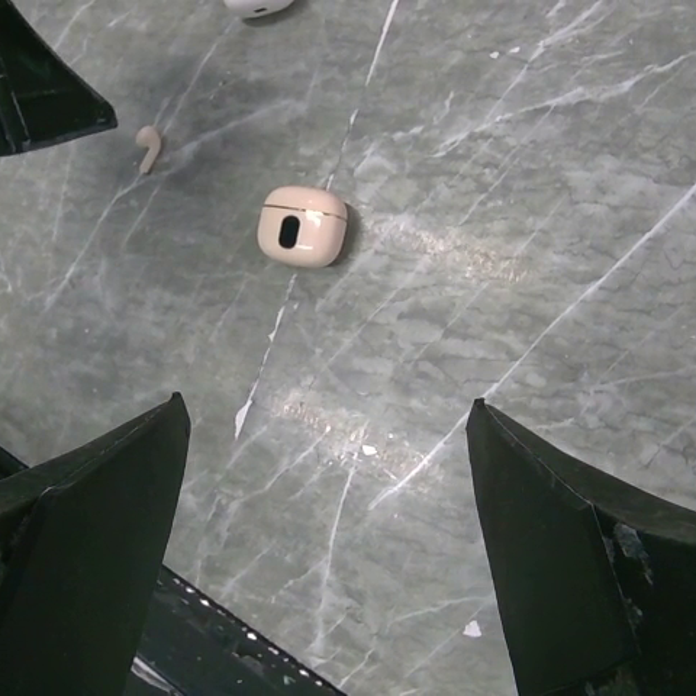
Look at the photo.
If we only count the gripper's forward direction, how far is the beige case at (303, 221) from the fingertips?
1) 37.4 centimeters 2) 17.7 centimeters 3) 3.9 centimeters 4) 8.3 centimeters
2)
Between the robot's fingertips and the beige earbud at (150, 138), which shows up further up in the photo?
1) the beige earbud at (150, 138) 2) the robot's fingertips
1)
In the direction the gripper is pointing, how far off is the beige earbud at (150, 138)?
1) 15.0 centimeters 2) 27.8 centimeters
2)
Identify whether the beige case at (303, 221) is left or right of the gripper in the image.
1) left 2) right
1)
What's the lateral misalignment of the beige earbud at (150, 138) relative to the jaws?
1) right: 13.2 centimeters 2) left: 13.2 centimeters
2)
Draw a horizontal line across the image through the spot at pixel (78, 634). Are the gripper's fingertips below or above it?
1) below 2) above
2)
